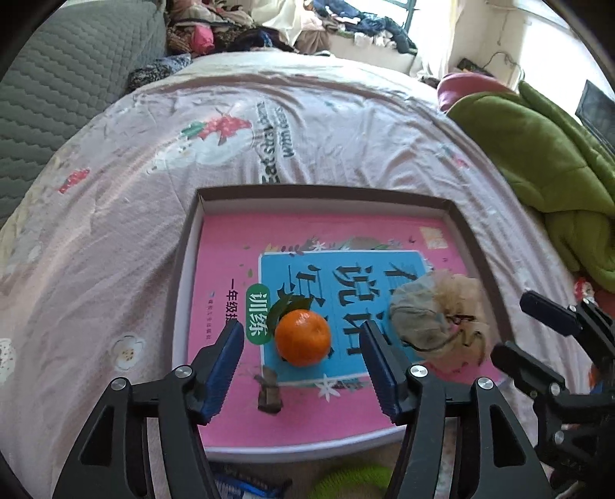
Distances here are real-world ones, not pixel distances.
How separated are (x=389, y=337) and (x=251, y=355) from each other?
0.366 ft

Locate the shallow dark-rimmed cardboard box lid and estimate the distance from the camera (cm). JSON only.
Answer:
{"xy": [319, 191], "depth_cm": 23.3}

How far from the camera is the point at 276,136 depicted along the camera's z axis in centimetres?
31.7

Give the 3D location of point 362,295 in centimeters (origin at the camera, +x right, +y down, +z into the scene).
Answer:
(5.1, 2.8, 20.1)

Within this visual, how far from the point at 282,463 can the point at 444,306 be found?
6.82 inches

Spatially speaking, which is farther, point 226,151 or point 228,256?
point 226,151

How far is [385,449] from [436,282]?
14.6 cm

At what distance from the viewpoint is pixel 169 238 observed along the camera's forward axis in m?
0.206

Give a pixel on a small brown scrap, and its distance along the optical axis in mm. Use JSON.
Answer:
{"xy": [270, 395], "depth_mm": 151}

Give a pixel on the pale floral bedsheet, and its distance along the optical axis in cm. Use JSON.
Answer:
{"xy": [115, 215], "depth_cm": 21.1}

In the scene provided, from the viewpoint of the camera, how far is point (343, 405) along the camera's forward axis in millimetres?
150

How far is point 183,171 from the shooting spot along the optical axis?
0.848 ft

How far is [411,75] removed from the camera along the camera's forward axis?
181.3cm

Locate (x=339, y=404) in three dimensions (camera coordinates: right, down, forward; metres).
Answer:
(0.026, 0.104, 0.151)

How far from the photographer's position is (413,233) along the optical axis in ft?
0.817

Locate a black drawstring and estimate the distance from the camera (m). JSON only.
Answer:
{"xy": [441, 346], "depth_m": 0.152}

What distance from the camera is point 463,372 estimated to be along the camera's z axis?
16.6 centimetres

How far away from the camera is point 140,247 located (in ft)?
0.642

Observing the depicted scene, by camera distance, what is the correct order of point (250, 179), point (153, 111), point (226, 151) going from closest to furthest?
1. point (250, 179)
2. point (226, 151)
3. point (153, 111)

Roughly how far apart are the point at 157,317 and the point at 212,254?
0.076 meters

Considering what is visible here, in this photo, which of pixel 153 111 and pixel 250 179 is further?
pixel 153 111
